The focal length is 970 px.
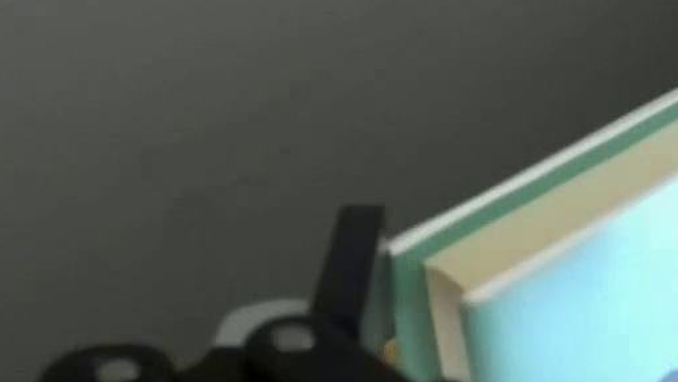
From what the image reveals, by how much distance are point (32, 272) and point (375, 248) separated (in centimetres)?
26.5

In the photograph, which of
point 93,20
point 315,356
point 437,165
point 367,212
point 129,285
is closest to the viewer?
point 315,356

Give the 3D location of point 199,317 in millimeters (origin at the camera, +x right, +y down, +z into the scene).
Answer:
(-57, 53, 422)

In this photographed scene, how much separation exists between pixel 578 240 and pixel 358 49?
11.37 inches

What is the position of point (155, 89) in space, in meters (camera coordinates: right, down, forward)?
(-0.070, -0.039, 0.385)

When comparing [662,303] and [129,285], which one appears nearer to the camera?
[662,303]

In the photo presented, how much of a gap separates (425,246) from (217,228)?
0.27 m

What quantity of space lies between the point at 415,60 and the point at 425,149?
45mm

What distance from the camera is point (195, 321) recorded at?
42.2cm

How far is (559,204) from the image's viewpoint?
16.1 cm

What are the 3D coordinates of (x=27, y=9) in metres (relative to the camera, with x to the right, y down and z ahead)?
(-0.107, -0.063, 0.352)

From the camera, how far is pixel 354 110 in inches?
17.22

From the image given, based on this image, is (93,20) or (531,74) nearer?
(93,20)

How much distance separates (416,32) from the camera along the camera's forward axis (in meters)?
0.44

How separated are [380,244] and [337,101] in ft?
0.96

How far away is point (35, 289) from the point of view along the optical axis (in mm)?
381

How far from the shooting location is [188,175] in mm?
402

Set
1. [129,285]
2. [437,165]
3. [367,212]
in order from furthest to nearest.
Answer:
[437,165] > [129,285] > [367,212]

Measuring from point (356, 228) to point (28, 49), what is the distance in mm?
243

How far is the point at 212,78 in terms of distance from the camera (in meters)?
0.40

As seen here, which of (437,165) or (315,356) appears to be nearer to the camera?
(315,356)

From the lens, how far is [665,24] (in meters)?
0.54

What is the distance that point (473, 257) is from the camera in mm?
150
